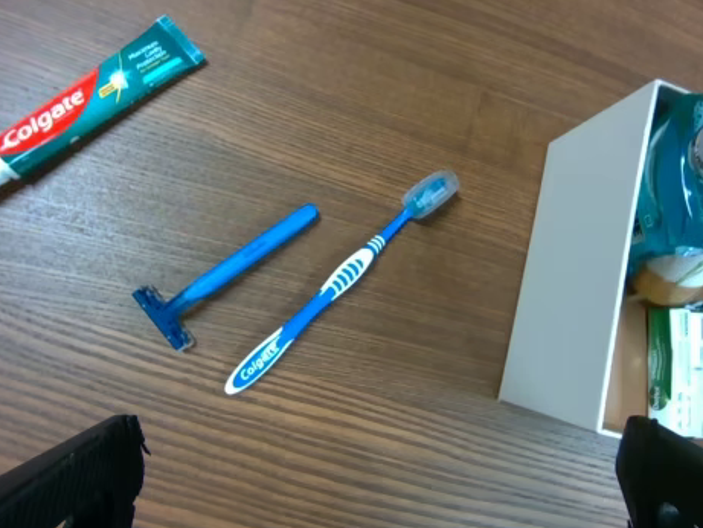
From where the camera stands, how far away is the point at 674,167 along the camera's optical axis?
22.7cm

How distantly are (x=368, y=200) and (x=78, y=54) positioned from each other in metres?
0.189

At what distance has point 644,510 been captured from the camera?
83 mm

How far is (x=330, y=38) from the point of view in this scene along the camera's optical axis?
1.069 feet

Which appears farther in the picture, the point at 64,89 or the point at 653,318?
the point at 653,318

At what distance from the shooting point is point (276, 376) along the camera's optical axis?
0.971 feet

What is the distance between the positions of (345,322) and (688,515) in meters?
0.242

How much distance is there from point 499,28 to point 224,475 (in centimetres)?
34.8

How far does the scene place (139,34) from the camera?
304 mm

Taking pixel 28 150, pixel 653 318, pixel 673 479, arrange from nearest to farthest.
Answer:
pixel 673 479, pixel 28 150, pixel 653 318

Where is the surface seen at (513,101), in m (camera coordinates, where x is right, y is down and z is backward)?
(0.116, -0.116, -0.346)

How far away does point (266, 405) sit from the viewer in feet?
0.962

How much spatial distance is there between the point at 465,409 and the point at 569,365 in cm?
8.5

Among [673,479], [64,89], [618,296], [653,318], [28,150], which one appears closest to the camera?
[673,479]

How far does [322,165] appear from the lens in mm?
315

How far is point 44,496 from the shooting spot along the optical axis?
0.236 feet

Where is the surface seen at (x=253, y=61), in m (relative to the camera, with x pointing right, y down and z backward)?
(-0.061, -0.127, -0.315)

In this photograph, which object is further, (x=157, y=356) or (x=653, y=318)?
(x=653, y=318)

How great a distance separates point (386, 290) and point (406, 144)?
98 millimetres

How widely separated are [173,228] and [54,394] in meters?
0.109

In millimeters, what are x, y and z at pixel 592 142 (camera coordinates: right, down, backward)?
(146, -74, -290)

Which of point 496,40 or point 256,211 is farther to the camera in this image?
point 496,40

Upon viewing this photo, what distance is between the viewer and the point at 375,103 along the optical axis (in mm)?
327
